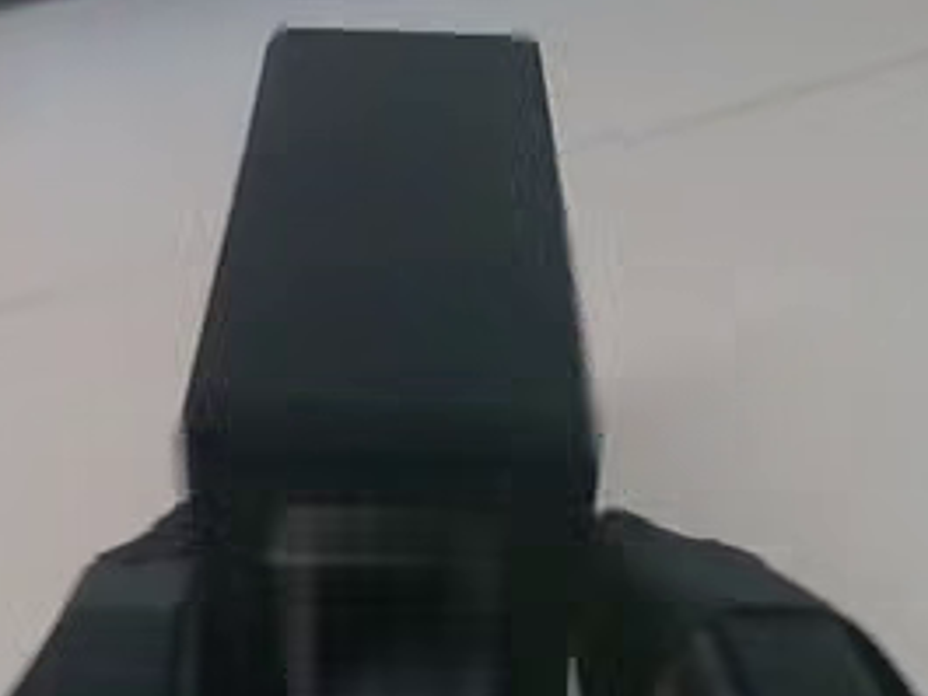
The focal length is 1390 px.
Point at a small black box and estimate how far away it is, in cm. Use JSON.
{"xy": [393, 449], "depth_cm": 7.5}
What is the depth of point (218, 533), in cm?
7.8
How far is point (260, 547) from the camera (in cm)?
7.8
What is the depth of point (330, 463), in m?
0.07
